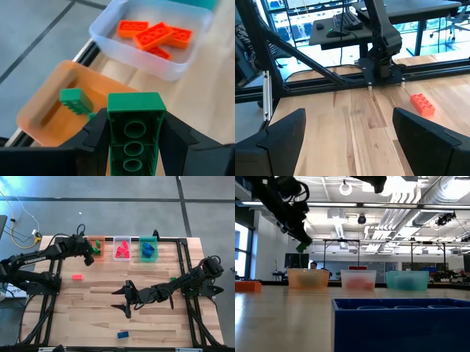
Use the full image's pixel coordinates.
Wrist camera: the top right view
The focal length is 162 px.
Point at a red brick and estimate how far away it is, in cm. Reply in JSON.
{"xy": [423, 104], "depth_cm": 41.0}
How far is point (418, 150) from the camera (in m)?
0.078
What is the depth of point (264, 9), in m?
3.181
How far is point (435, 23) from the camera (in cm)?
309.8
